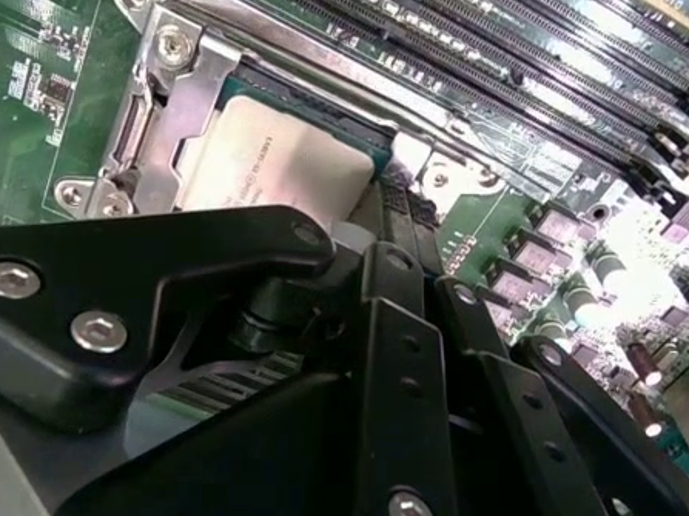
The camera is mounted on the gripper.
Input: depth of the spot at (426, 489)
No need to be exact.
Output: approximately 0.07 m
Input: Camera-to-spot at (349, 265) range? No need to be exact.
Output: approximately 0.12 m
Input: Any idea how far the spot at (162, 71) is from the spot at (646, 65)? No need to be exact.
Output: approximately 0.11 m
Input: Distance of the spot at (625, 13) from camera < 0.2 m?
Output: yes
